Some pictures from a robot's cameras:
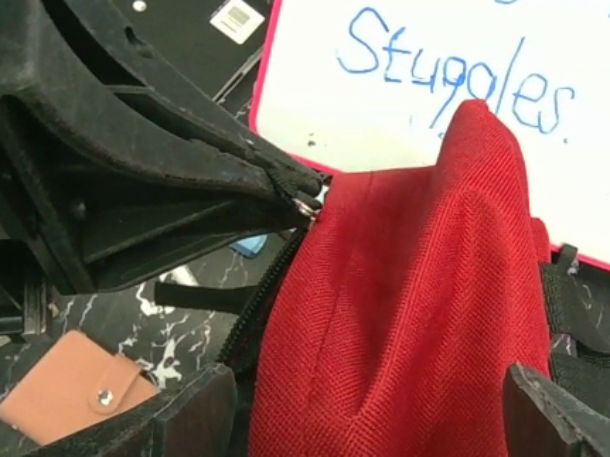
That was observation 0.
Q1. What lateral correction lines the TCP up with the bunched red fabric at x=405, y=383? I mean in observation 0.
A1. right 1.0 centimeters

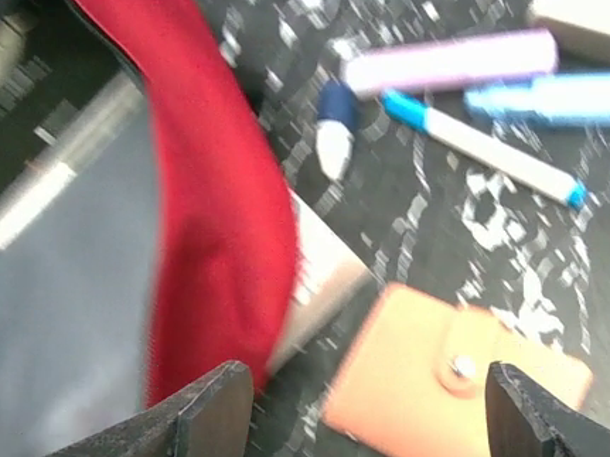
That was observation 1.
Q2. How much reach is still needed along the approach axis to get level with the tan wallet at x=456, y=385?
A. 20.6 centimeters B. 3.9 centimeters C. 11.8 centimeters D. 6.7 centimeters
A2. D. 6.7 centimeters

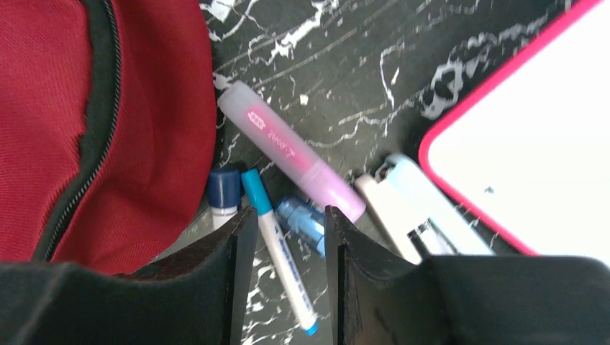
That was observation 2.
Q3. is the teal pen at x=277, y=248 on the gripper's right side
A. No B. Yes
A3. A. No

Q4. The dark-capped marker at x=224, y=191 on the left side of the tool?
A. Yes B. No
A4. A. Yes

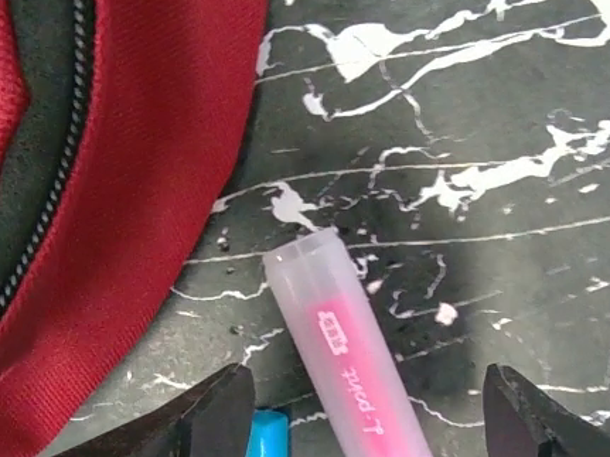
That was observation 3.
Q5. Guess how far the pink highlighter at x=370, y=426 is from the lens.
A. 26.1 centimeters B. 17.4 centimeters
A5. B. 17.4 centimeters

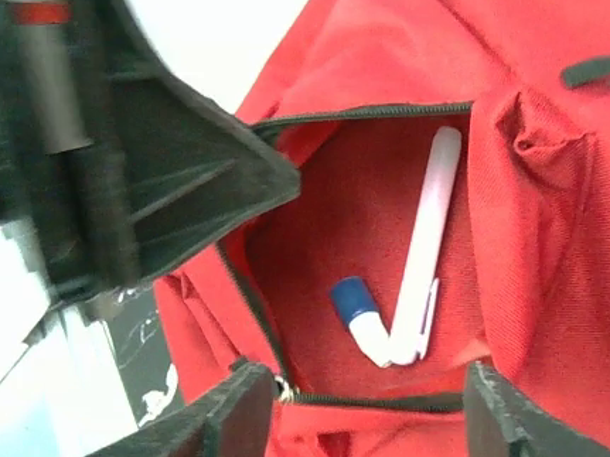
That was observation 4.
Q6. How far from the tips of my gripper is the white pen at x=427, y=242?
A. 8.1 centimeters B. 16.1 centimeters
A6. B. 16.1 centimeters

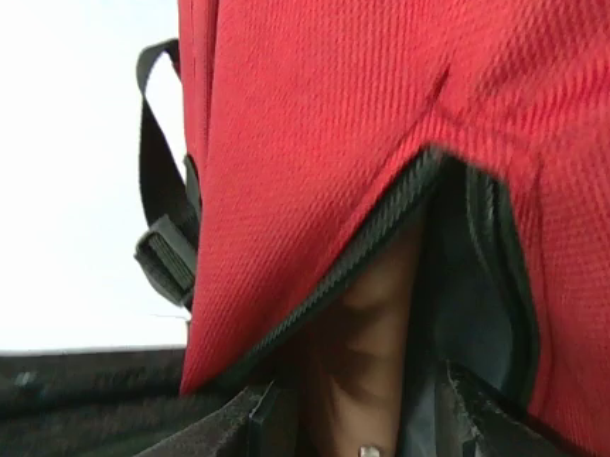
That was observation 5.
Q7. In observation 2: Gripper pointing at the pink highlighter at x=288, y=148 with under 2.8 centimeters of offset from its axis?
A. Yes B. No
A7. A. Yes

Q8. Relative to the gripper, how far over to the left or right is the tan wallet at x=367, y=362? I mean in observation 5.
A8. right 0.1 centimeters

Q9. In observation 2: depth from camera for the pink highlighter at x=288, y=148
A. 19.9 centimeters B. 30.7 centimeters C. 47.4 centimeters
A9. A. 19.9 centimeters

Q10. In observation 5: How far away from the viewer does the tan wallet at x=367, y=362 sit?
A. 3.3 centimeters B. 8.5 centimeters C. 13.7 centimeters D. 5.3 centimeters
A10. C. 13.7 centimeters

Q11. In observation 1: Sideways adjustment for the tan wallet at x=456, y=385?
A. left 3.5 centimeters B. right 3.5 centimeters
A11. B. right 3.5 centimeters

